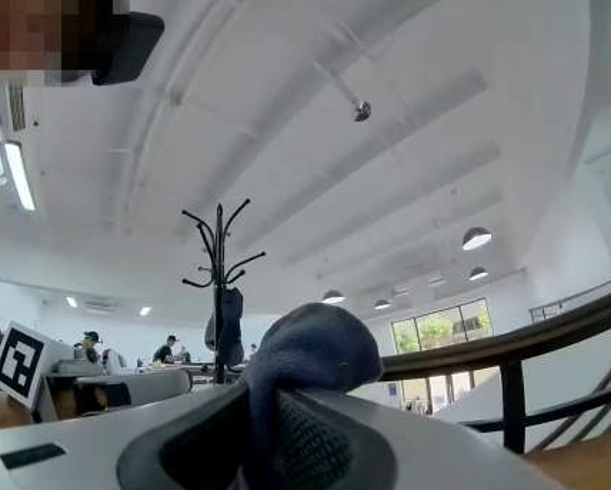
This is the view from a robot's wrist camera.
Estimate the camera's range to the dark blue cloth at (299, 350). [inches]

3.8 inches

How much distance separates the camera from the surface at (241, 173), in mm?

3305 millimetres

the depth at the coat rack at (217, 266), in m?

0.876 metres

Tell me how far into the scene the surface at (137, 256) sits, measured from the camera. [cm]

399.8 centimetres

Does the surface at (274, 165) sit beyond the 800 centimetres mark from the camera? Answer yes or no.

No

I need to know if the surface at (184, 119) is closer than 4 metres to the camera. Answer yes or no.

Yes

